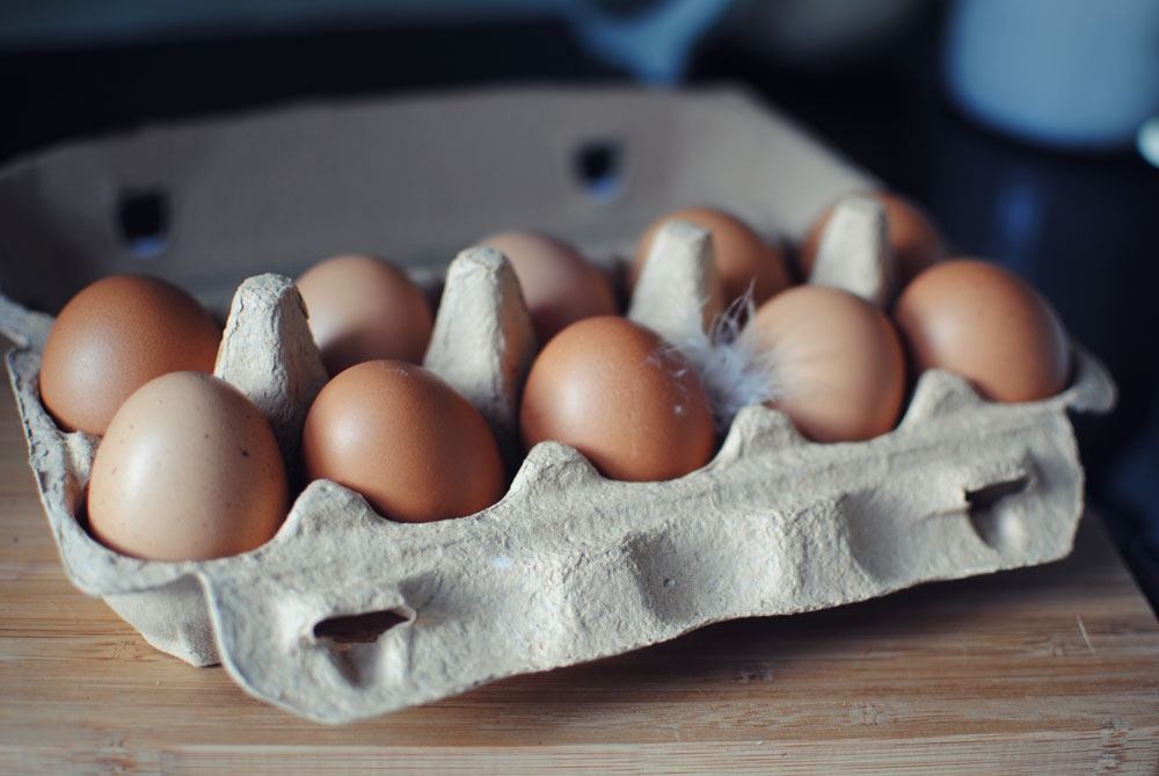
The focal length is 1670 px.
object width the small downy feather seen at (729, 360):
1.9 cm
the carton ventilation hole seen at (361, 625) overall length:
2.3 cm
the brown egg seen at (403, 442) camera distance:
36.5 cm
